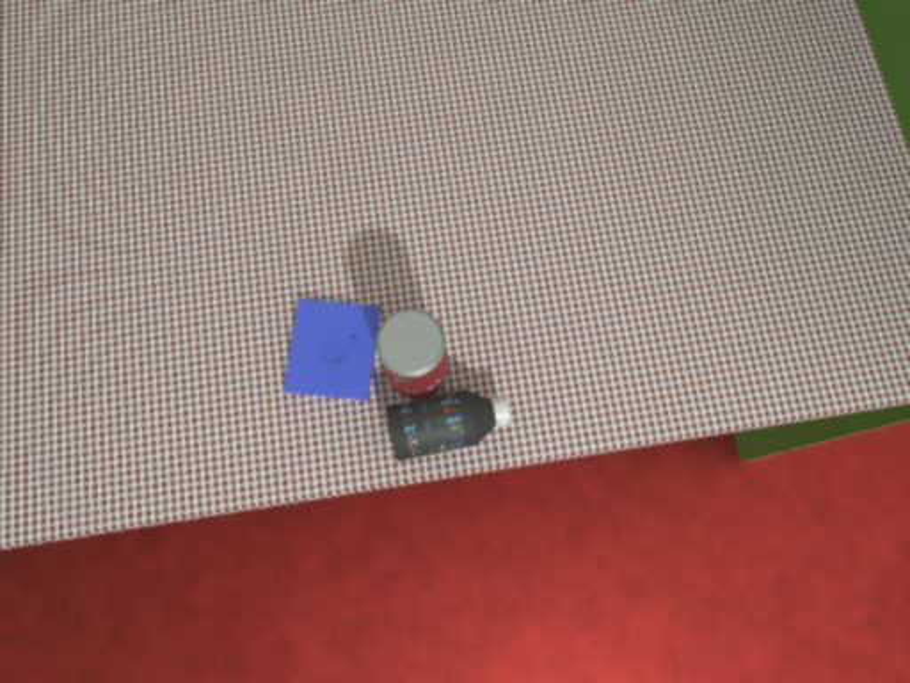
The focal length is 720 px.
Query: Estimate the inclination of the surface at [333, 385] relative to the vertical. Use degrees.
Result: approximately 89°
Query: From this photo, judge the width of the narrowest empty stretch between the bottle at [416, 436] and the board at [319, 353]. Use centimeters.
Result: approximately 2.7 centimetres
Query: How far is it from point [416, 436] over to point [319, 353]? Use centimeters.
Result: approximately 15.3 centimetres
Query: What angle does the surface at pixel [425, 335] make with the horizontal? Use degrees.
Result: approximately 0°
